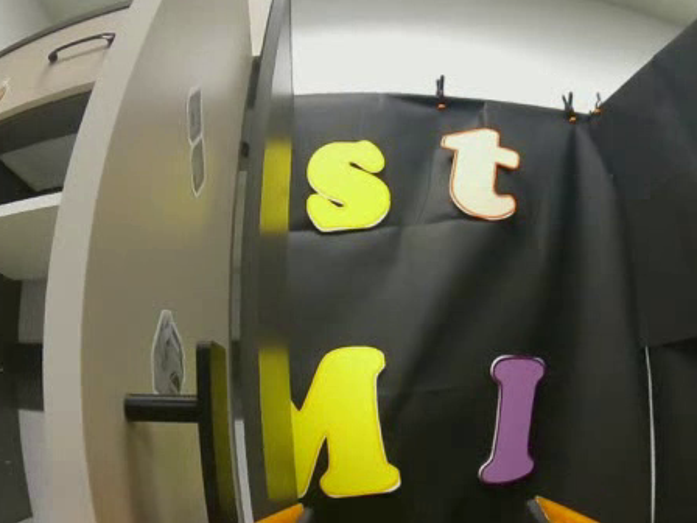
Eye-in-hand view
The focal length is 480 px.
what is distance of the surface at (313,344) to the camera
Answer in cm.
76.4 centimeters
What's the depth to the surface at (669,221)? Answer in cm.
72.0 centimeters
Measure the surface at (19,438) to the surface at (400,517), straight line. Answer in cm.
70.9 centimeters
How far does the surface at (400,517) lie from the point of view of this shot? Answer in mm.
700 millimeters
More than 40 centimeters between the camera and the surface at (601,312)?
yep
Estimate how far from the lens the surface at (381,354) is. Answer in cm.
77.4 centimeters
